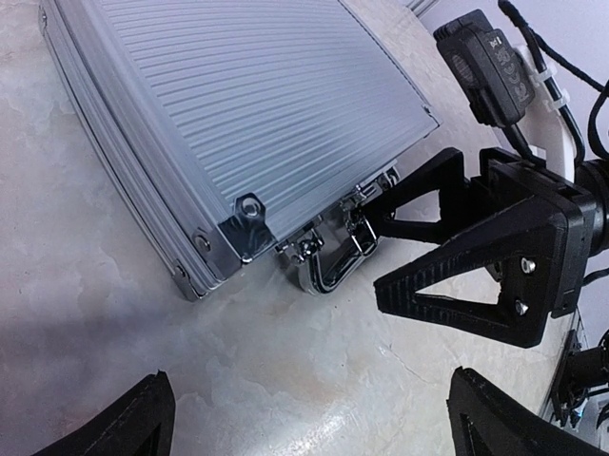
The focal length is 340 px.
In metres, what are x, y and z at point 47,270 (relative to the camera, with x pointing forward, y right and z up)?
(0.111, -0.108, -0.018)

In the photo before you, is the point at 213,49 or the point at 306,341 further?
the point at 306,341

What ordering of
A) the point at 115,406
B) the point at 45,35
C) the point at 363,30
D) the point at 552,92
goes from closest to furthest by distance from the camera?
1. the point at 115,406
2. the point at 552,92
3. the point at 45,35
4. the point at 363,30

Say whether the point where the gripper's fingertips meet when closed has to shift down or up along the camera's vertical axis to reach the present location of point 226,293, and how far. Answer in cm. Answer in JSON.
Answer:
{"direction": "up", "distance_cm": 2.0}

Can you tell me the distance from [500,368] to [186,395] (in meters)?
0.29

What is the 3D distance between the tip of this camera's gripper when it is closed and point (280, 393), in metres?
0.07

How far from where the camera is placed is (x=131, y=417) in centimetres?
6.9

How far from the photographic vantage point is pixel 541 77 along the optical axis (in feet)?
0.36

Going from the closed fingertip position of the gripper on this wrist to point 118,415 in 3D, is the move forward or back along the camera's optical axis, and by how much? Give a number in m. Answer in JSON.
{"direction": "back", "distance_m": 0.028}

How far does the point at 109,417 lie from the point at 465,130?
50.7cm

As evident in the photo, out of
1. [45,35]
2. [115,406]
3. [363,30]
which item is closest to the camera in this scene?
[115,406]

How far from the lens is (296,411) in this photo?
0.15 m

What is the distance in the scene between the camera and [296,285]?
0.589 ft

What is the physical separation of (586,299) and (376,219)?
2.088 feet

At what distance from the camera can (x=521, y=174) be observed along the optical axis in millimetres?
140

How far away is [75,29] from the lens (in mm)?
105

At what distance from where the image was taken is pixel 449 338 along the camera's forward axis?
0.782ft

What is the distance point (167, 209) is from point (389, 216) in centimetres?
14.7

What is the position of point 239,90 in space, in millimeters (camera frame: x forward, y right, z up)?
(125, -26, 55)

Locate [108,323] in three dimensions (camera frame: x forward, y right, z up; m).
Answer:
(0.120, -0.082, -0.040)

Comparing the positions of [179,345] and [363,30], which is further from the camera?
[363,30]

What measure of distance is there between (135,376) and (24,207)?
0.09 m

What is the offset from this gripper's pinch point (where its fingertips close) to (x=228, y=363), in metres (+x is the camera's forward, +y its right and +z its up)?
(0.049, -0.036, -0.011)

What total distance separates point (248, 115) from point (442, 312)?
4.45 inches

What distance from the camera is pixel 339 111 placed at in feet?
0.52

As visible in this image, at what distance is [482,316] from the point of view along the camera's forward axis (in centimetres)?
12.8

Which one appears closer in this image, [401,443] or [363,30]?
[401,443]
